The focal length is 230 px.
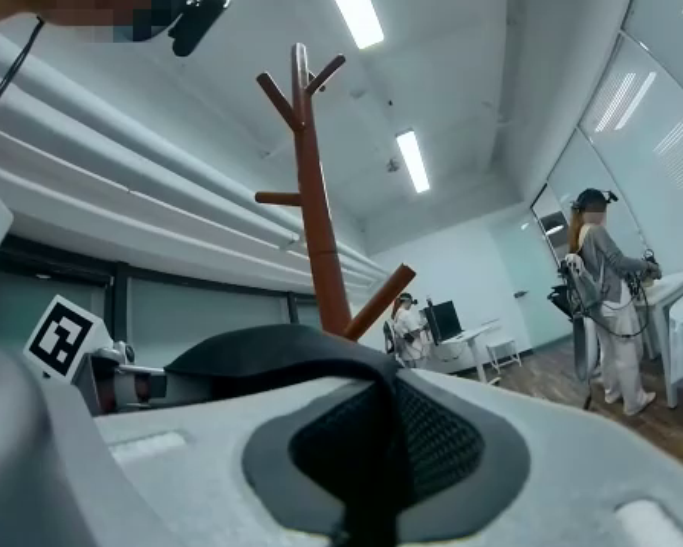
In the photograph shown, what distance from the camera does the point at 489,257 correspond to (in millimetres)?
3535

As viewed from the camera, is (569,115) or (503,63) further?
(503,63)

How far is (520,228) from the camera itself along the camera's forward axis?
331.4cm

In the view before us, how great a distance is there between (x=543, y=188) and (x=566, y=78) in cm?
189.3

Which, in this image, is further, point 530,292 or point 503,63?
point 530,292

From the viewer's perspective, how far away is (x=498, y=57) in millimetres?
1625

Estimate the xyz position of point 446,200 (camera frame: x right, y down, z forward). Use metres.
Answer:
(2.052, -1.439, 4.084)

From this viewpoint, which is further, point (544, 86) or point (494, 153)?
point (494, 153)

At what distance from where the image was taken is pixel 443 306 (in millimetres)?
3084

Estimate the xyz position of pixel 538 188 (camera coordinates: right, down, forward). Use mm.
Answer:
(3098, -1347, 2698)

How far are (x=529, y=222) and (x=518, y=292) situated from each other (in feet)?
4.378

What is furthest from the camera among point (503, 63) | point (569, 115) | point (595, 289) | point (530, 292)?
point (530, 292)

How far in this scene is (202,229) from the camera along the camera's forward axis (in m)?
1.607

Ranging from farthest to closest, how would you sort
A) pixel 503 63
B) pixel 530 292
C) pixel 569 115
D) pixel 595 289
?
pixel 530 292 > pixel 503 63 > pixel 569 115 > pixel 595 289

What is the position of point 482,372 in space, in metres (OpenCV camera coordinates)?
(1.786, 1.339, 2.555)

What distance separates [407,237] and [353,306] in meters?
1.786

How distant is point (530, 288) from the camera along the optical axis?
308.8 cm

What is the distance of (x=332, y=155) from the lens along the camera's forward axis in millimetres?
2989

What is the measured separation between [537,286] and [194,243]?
4595 mm

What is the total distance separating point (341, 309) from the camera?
236 mm

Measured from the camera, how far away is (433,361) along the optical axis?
3712mm

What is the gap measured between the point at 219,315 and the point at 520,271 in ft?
14.200

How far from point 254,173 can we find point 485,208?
12.757 ft
